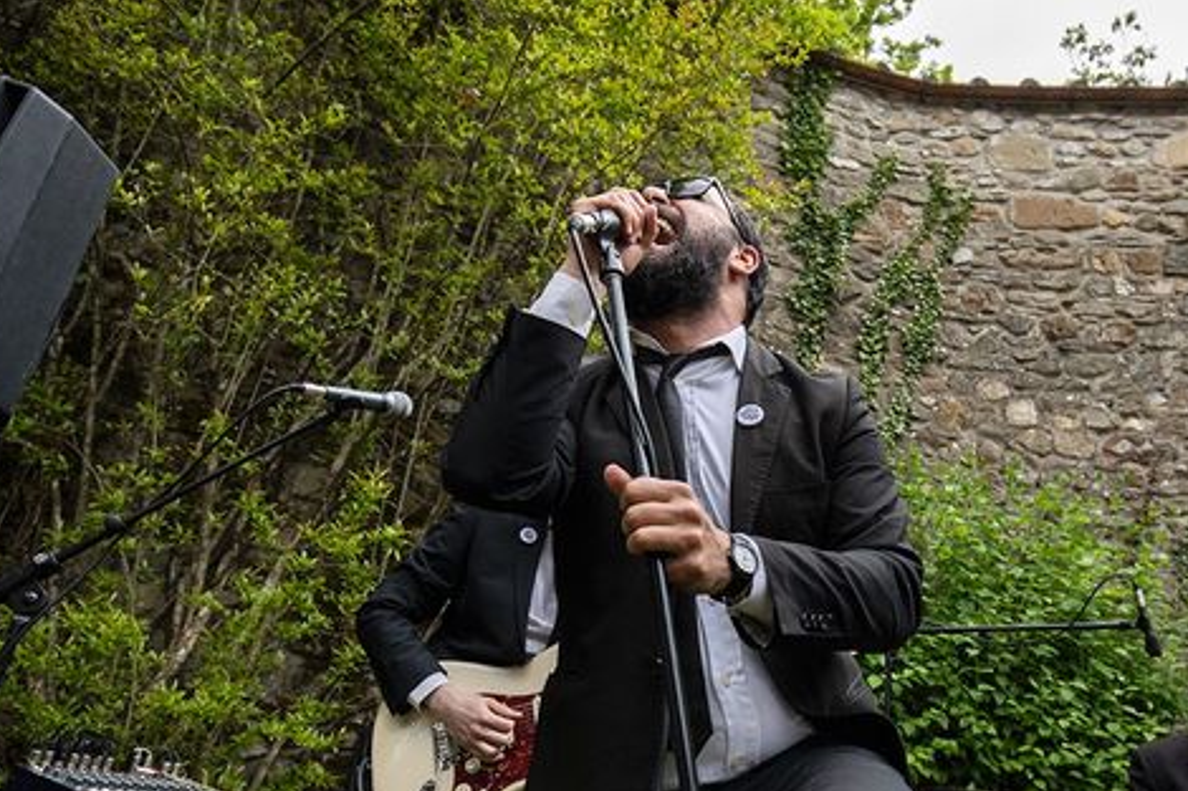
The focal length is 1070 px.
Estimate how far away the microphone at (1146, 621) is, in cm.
394.7
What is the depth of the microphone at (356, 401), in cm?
243.2
